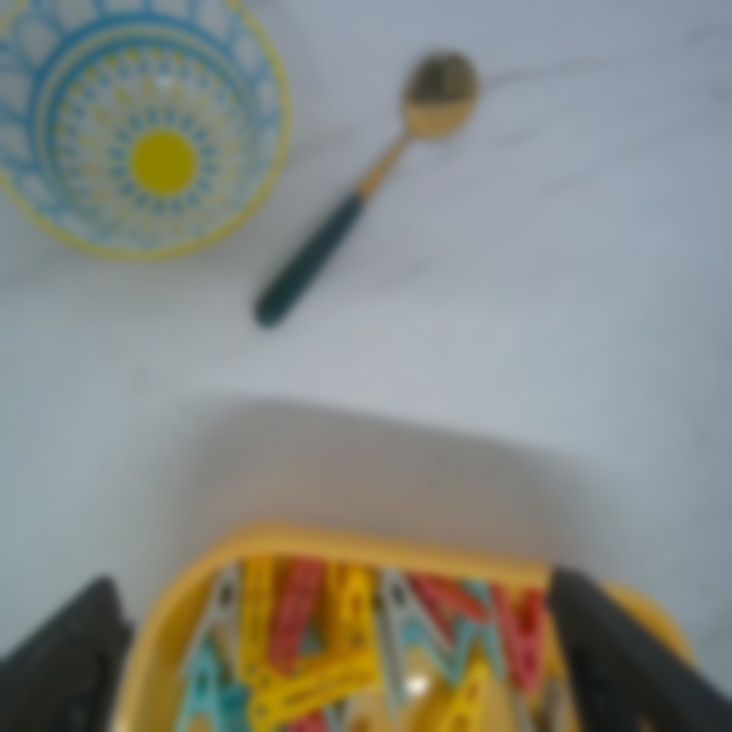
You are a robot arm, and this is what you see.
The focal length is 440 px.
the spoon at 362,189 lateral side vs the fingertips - right
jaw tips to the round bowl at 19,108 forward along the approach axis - 0.145 m
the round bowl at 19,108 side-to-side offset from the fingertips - left by 0.128 m
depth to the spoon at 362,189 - 0.243 m
